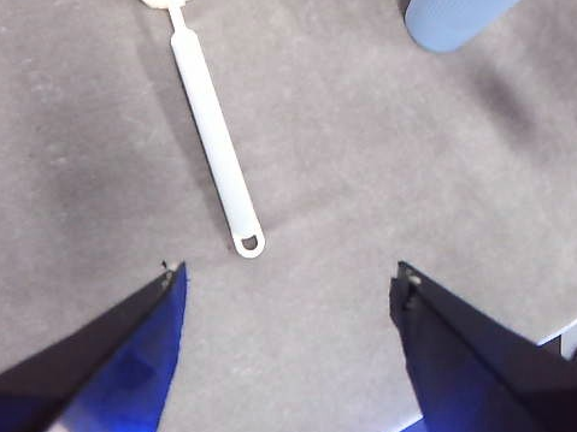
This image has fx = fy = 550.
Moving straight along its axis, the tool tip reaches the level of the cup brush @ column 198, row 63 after 0.27 metres.
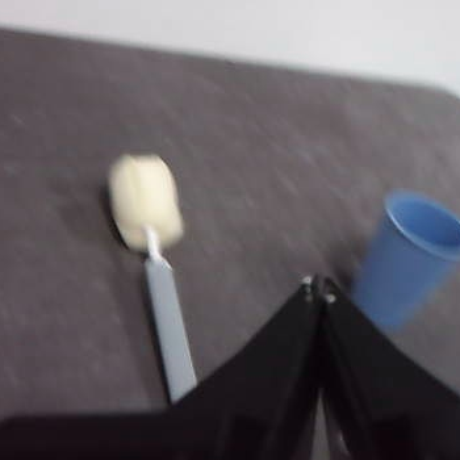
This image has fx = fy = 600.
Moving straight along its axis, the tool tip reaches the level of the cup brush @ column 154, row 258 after 0.31 metres.
